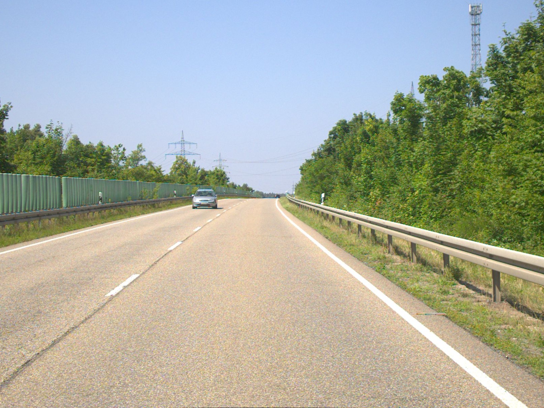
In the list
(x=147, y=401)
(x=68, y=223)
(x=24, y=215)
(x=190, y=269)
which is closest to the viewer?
(x=147, y=401)

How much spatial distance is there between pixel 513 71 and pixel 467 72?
2475cm

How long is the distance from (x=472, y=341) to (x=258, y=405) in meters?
4.28

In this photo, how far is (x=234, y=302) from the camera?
1524cm

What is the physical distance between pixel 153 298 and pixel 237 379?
6.67m

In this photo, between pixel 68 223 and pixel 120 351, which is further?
pixel 68 223

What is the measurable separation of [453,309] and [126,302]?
13.8 ft

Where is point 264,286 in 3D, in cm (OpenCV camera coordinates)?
(-12, 126, 1798)

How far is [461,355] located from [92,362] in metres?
3.38

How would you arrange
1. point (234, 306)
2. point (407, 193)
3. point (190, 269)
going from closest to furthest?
point (234, 306) → point (190, 269) → point (407, 193)

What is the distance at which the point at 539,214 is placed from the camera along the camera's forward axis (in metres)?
33.1

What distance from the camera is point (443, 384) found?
30.2 feet

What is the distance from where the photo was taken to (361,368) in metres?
9.87

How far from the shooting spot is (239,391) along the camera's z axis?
8675 millimetres

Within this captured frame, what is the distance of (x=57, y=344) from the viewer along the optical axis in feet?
36.7

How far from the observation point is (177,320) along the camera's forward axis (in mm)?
13314

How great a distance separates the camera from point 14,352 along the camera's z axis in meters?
10.7

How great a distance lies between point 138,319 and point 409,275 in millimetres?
8392

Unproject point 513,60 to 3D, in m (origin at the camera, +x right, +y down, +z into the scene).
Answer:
(7.71, -4.56, 37.22)

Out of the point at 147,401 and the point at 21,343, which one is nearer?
the point at 147,401

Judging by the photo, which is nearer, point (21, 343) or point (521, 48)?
point (21, 343)

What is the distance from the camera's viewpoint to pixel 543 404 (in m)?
8.41

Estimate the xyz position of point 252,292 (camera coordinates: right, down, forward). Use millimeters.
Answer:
(-280, 1266, 16769)
